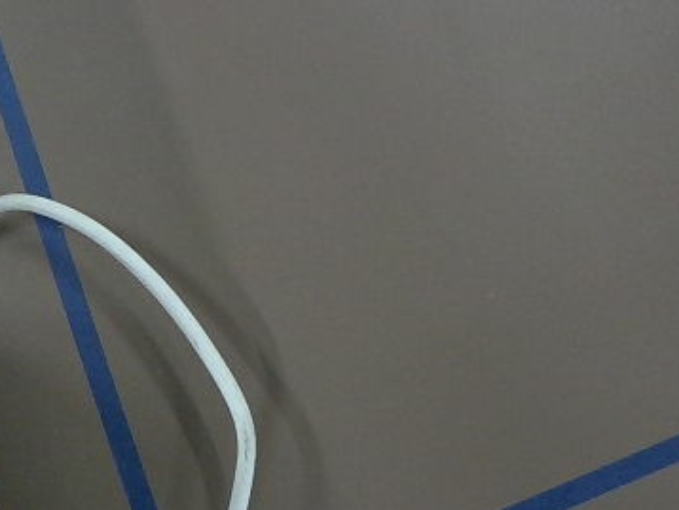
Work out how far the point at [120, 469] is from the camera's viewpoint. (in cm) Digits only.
37.2

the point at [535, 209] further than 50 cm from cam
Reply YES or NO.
NO

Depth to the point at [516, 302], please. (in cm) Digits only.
38.9

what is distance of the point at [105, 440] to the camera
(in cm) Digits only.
37.3

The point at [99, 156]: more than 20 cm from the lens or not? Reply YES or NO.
YES

